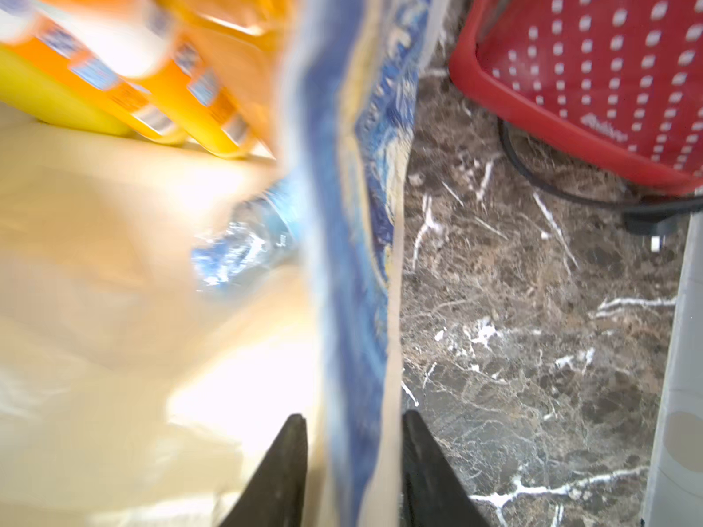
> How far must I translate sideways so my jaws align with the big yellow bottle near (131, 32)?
left: 8.9 cm
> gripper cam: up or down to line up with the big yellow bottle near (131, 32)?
up
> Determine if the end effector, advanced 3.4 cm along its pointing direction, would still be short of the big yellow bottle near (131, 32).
yes
